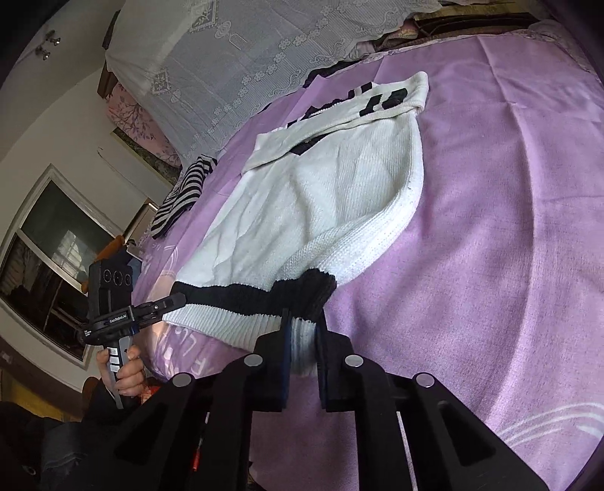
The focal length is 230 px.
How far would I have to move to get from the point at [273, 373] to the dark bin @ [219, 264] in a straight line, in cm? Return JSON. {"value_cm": null}
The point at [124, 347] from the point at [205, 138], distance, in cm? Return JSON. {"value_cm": 109.4}
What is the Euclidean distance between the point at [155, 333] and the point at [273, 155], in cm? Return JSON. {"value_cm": 36.2}
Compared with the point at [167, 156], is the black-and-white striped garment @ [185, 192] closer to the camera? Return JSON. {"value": true}
